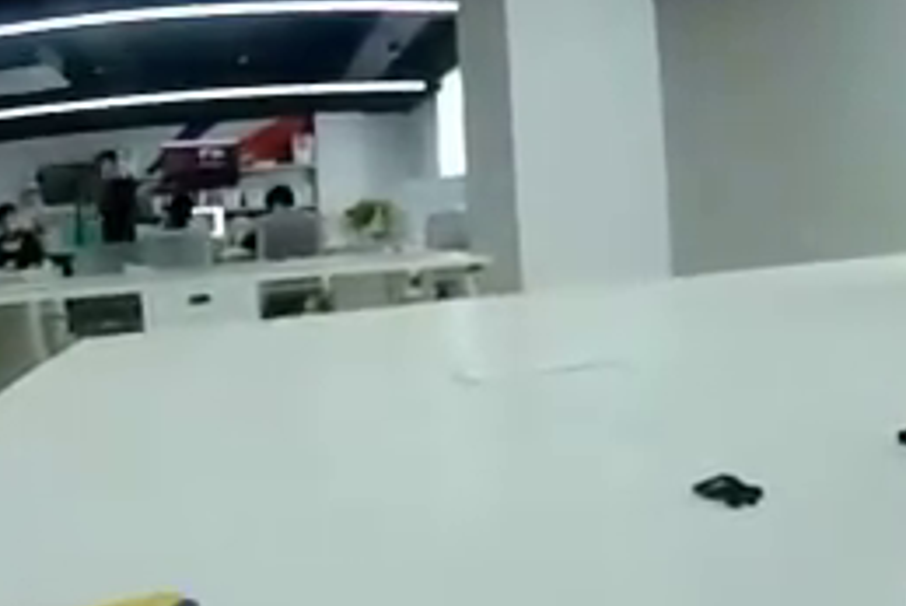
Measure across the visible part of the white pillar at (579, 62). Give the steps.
True size ≈ 89.6 cm
Endpoints: (464, 70), (656, 58)
Size in the image = √((656 − 464)² + (70 − 58)²) = 192 px
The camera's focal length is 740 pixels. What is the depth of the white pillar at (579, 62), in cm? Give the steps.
Depth = focal length × true size ÷ size in the image = 740 × 89.6 ÷ 192 = 345.3 cm
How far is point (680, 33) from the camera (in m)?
3.79
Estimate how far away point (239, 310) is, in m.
2.47
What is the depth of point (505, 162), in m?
3.21
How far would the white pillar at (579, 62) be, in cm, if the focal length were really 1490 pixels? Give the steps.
Depth = focal length × true size ÷ size in the image = 1490 × 89.6 ÷ 192 = 695.3 cm
